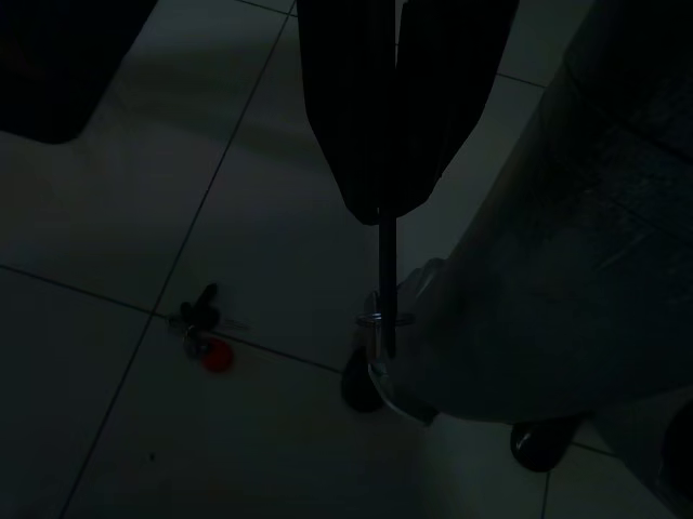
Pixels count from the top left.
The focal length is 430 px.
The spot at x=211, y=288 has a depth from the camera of 0.591 m.
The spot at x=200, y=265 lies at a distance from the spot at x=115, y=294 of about 0.121 m.
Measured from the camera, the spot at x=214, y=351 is 0.551 m away.
